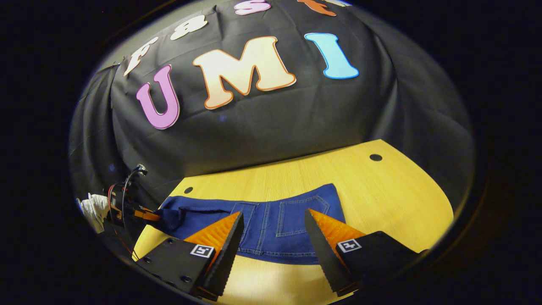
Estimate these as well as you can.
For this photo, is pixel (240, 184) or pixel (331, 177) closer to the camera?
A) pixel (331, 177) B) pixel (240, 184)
A
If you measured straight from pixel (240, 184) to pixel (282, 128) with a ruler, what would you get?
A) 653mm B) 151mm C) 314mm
C
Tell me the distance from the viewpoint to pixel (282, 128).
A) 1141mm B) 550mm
B
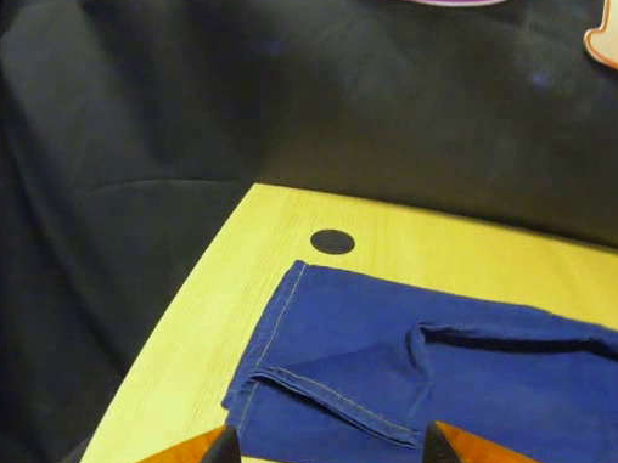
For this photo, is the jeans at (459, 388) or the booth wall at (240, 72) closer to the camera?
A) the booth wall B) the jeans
B
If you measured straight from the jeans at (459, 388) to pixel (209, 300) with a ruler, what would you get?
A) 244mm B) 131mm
A
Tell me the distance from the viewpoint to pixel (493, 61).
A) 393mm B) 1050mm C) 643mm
A
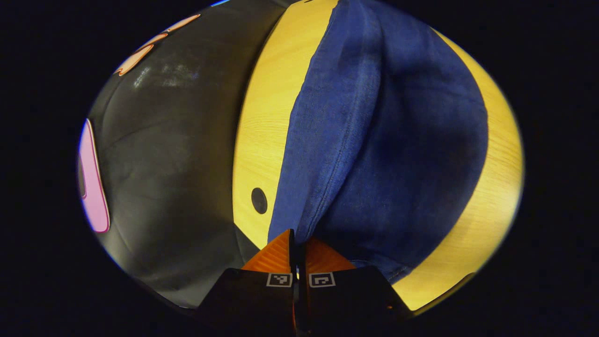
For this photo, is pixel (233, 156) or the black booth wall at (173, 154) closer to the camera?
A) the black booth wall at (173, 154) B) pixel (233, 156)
A
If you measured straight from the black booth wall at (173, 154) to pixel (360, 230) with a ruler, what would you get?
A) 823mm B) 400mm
B
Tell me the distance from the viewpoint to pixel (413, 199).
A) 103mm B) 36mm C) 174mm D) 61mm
A
